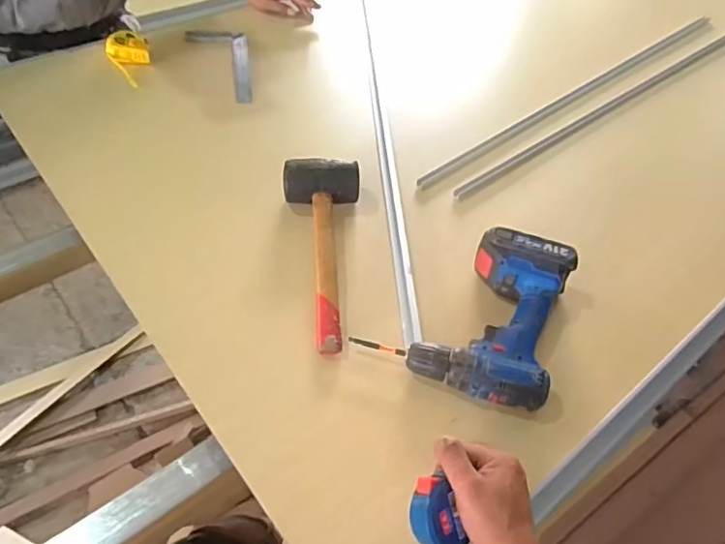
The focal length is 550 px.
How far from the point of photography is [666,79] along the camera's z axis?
1.189 metres

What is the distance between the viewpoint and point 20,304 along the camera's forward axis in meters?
1.793

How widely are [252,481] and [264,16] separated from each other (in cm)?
103.9

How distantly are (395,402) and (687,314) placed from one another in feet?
1.357

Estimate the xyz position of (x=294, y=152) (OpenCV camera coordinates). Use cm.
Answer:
(-11.4, -20.0, 92.2)

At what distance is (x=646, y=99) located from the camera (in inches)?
43.89

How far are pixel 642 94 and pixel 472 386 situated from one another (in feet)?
2.778

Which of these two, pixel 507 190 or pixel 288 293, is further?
pixel 507 190

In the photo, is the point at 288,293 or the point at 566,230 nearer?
the point at 288,293

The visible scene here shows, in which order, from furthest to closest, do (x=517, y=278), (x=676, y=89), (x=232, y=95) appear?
(x=676, y=89), (x=232, y=95), (x=517, y=278)

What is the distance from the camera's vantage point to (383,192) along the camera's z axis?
0.856 meters

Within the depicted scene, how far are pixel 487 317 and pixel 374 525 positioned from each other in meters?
0.296

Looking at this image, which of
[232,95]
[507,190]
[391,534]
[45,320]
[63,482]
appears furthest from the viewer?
[45,320]

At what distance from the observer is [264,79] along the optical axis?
3.552 feet

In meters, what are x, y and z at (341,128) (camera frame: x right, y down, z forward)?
(-0.037, -0.252, 0.965)

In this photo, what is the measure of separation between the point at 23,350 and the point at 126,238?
50.77 inches

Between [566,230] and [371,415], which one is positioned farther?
[566,230]

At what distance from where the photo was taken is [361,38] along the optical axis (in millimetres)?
1184

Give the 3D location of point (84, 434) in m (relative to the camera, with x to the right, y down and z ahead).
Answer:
(-0.810, 0.473, 1.605)

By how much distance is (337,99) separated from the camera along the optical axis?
1.029 meters

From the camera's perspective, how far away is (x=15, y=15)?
3.423 ft

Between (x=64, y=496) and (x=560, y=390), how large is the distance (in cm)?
140.0

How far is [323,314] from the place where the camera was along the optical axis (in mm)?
663
